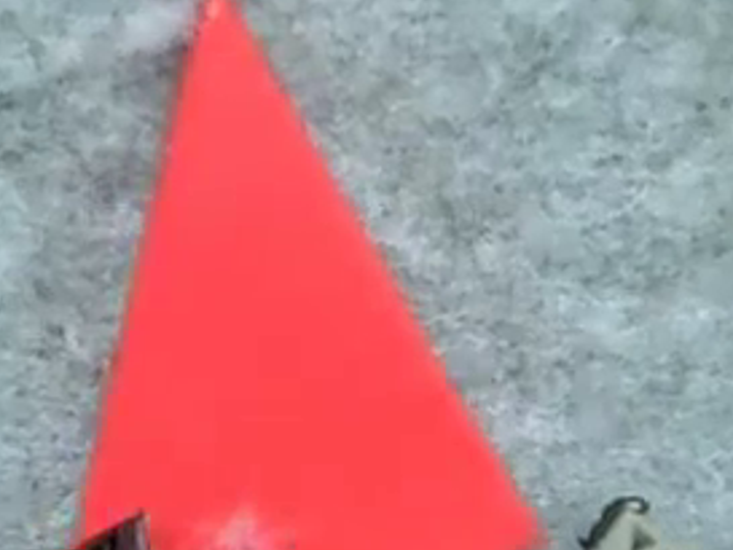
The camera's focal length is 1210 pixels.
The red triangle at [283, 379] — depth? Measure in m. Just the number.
0.124
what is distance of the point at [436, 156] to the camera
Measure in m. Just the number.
0.120
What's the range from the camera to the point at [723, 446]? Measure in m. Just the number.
0.142
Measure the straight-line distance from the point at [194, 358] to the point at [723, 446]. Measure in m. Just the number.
0.062
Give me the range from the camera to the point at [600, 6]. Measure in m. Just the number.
0.118
